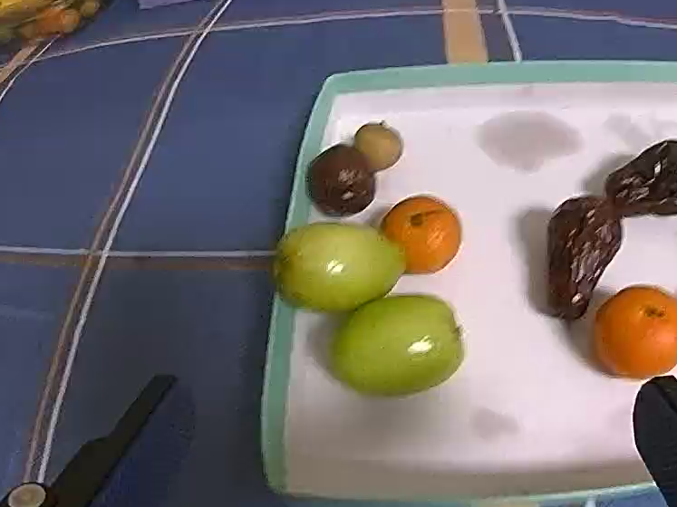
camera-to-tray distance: 20.7 centimetres
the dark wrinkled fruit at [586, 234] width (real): 2.8 centimetres
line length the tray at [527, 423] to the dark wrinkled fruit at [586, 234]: 8.2 centimetres
